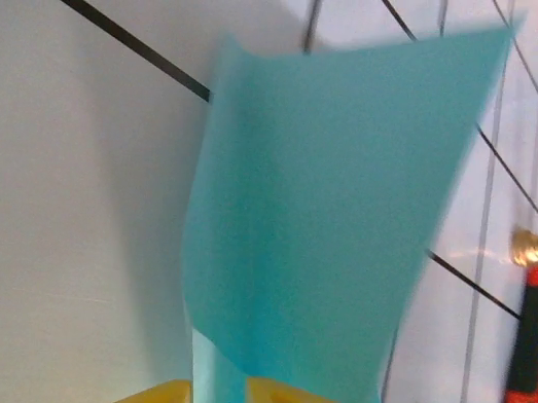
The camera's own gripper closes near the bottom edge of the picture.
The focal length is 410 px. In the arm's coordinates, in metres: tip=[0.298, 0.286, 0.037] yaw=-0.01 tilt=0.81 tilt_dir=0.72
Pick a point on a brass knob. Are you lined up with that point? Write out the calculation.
Brass knob: pixel (524, 242)
Spot straight below the gripper: (158, 376)
Offset right in the image ≈ 0.320 m
Offset up in the image ≈ 0.045 m
Image right, in the arm's axes = (cos(yaw), sin(yaw)) = (cos(-0.01), sin(-0.01)) = (1.000, -0.010)
Image up, in the arm's axes = (-sin(yaw), cos(yaw)) = (0.010, 1.000)
Move = offset right * image right + offset up * image up = 0.320 * (1.000, -0.010) + 0.045 * (0.010, 1.000) = (0.320, 0.042) m
Target = tip + move = (0.298, 0.286) + (0.320, 0.042) = (0.618, 0.328) m
Length of the move = sqrt(0.320^2 + 0.042^2) = 0.323 m
Lined up (within 0.02 m)? 0.323 >= 0.02, so no
